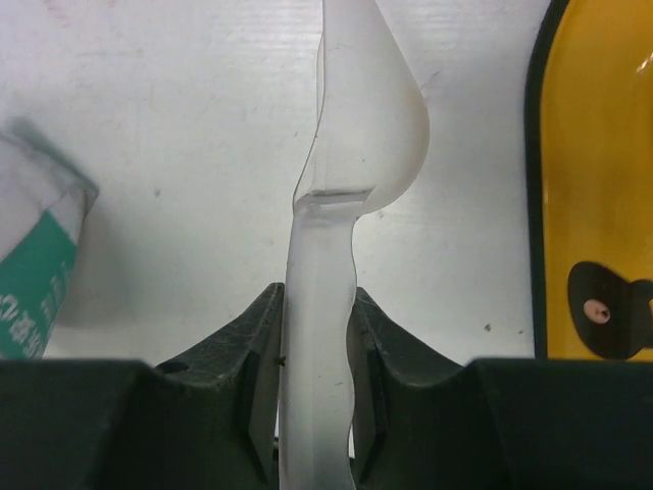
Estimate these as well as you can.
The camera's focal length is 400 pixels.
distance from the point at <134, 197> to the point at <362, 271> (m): 0.181
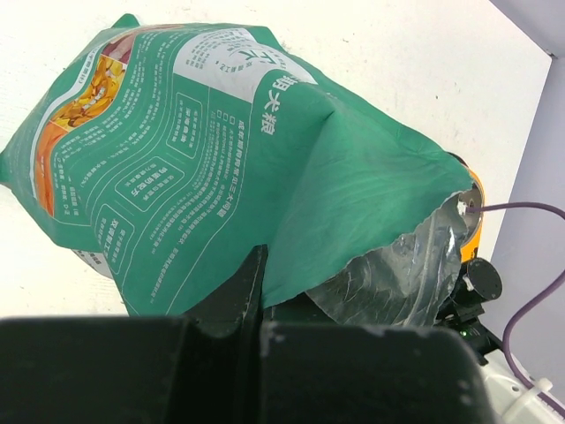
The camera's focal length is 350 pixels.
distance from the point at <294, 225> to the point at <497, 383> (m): 0.435
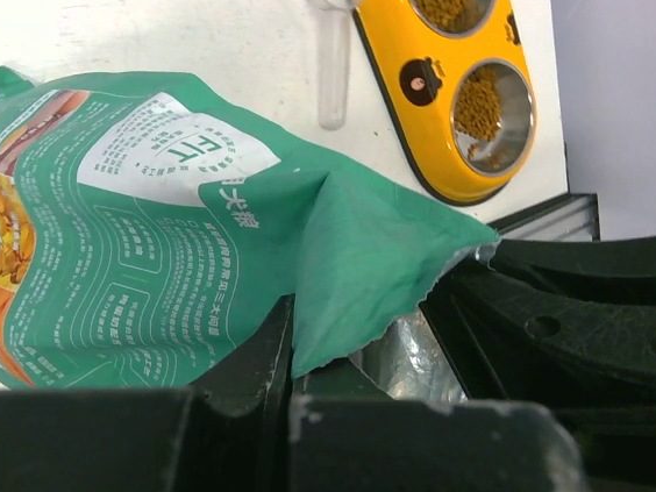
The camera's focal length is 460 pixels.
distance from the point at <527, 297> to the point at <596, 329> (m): 0.025
